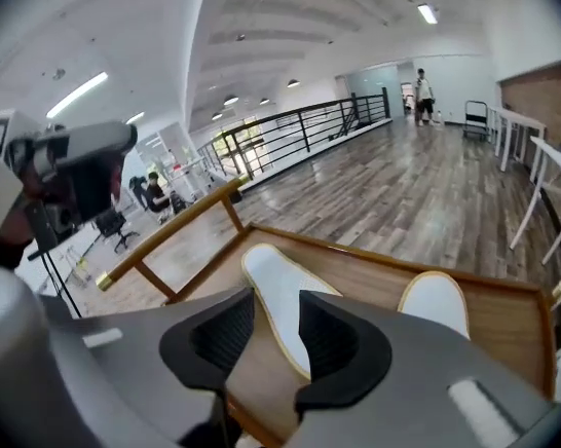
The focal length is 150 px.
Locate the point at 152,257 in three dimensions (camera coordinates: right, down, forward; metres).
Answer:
(-1.751, 0.484, 1.758)

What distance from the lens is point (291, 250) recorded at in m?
0.310

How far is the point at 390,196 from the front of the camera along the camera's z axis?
134.0 cm

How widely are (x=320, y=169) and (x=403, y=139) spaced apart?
213.6 cm

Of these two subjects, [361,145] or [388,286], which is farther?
[361,145]

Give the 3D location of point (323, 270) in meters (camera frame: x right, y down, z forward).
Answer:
(0.072, 0.079, 0.254)

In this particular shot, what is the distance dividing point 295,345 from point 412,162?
2597 mm

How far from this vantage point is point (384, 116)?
4.208 metres

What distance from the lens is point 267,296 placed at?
0.239 metres

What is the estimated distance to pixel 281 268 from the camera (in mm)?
274

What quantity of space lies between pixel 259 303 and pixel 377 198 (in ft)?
5.139

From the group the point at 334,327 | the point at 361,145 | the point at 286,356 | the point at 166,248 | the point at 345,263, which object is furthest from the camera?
the point at 361,145

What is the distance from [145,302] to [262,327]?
68.40 inches

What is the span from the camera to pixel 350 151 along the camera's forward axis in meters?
2.665

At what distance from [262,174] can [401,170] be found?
7.249 ft

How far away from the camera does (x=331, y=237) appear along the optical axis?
3.953 ft

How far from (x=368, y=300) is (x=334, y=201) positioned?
148.1 centimetres

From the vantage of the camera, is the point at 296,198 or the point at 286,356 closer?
the point at 286,356

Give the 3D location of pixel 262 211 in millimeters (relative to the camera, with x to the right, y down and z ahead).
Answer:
(-217, -155, 1856)

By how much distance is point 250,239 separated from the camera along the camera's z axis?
37.5 centimetres

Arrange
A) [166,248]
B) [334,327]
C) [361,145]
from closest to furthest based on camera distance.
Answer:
[334,327]
[166,248]
[361,145]

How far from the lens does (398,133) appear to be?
114.48 inches
